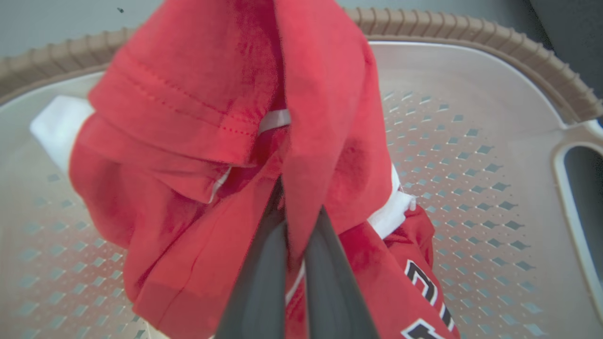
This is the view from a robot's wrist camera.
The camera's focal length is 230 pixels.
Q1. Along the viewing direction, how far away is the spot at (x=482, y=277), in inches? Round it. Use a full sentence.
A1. The range from the camera to the spot at (x=482, y=277) is 6 in.

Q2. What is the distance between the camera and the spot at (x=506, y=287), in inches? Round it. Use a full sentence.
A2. The scene depth at the spot at (x=506, y=287) is 6 in.

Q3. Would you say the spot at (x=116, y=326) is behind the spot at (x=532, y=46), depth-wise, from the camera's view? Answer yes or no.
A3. yes

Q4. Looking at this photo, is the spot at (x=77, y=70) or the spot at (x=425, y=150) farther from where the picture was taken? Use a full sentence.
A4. Out of the spot at (x=77, y=70) and the spot at (x=425, y=150), the one further from the camera is the spot at (x=425, y=150).

